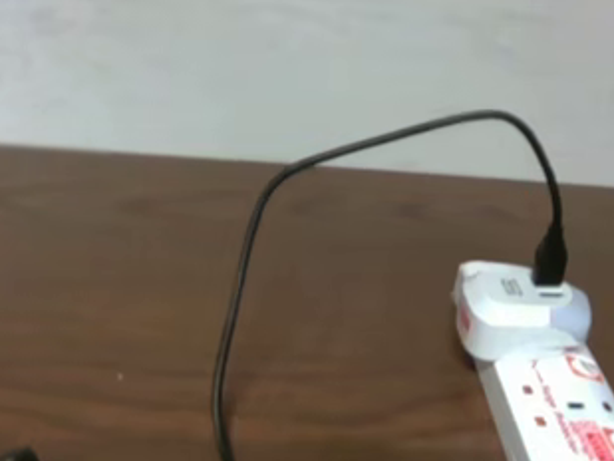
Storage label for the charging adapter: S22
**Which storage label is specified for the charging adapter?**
The storage label specified for the charging adapter is S22.

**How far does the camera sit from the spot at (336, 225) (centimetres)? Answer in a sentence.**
The camera is 51.0 cm from the spot at (336, 225).

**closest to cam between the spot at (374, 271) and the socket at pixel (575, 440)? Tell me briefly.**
The socket at pixel (575, 440), by the look of it.

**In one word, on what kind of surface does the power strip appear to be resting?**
Wood

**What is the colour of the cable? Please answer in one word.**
Black

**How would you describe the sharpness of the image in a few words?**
Soft and slightly blurry.

